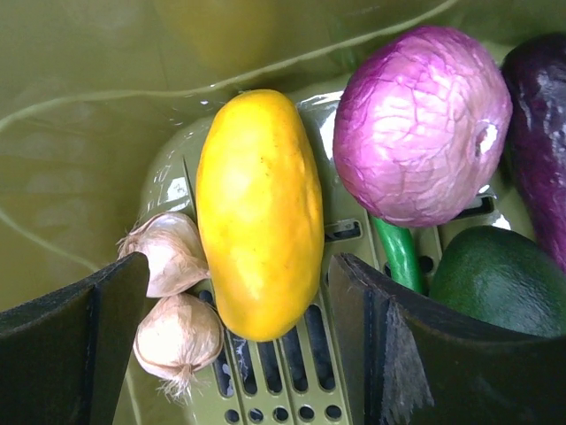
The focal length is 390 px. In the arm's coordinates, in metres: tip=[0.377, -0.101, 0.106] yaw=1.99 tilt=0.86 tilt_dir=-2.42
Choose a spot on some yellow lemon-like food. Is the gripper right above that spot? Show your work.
Yellow lemon-like food: at (259, 205)
Spot straight below the gripper: (250, 254)
Offset right in the picture ≈ 0.005 m
Offset up in the picture ≈ 0.021 m
Picture right, in the arm's axes = (cos(yaw), sin(yaw)) = (cos(1.99), sin(1.99)) = (-0.407, 0.913)
Picture up, in the arm's axes = (-sin(yaw), cos(yaw)) = (-0.913, -0.407)
Move = offset right * picture right + offset up * picture up = 0.005 * (-0.407, 0.913) + 0.021 * (-0.913, -0.407) = (-0.021, -0.004) m
Goal = tip + move = (0.377, -0.101) + (-0.021, -0.004) = (0.356, -0.105) m
Distance to move = sqrt((-0.021)^2 + (-0.004)^2) = 0.021 m
Lined up (within 0.02 m)? 0.021 >= 0.02, so no
